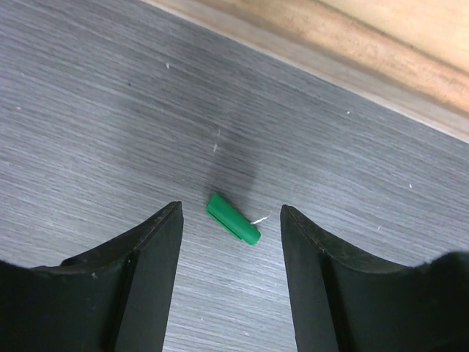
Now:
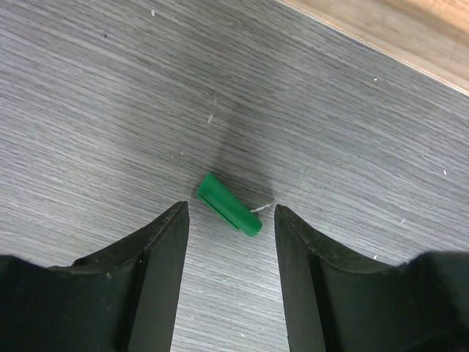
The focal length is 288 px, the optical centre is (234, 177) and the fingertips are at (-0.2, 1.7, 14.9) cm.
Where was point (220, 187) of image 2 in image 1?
[226, 204]
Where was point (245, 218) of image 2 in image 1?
[246, 229]
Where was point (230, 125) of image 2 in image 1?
[232, 153]
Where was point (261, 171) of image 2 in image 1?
[258, 190]
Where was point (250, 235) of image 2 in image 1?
[251, 244]
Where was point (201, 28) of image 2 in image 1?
[207, 76]
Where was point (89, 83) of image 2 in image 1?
[115, 122]
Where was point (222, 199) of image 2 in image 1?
[227, 214]
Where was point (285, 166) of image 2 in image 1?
[278, 184]
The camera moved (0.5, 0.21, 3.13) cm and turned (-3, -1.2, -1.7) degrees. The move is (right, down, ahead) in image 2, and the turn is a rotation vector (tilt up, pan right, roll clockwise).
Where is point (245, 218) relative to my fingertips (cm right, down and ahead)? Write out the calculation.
Match in image 1: (246, 229)
Lens distortion: small
Corrected for the turn = (246, 229) rotated by (3, 1.2, 1.7) degrees = (251, 214)
Parallax in x = 251 - 245 = 6 px, too small to triangulate
Estimated depth ≈ 15.6 cm
Right of the camera = (x - centre x) * depth / focal length = (245 - 234) * 15.6 / 288 = 0.6 cm
Down from the camera = (y - centre y) * depth / focal length = (218 - 177) * 15.6 / 288 = 2.2 cm
From the fingertips = (right, down, depth) - fingertips = (0.6, 2.2, 15.6) - (-0.2, 1.7, 14.9) = (0.8, 0.5, 0.7) cm
Between the fingers? yes
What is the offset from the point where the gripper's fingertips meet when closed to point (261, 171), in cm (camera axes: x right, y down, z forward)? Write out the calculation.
Match in image 1: (258, 190)
Lens distortion: small
Corrected for the turn = (258, 190) rotated by (3, 1.2, 1.7) degrees = (264, 176)
Parallax in y = 176 - 171 = 5 px, too small to triangulate
Estimated depth ≈ 15.7 cm
Right of the camera = (x - centre x) * depth / focal length = (261 - 234) * 15.7 / 288 = 1.5 cm
Down from the camera = (y - centre y) * depth / focal length = (171 - 177) * 15.7 / 288 = -0.3 cm
From the fingertips = (right, down, depth) - fingertips = (1.5, -0.3, 15.7) - (-0.2, 1.7, 14.9) = (1.7, -2.0, 0.8) cm
Between the fingers? no
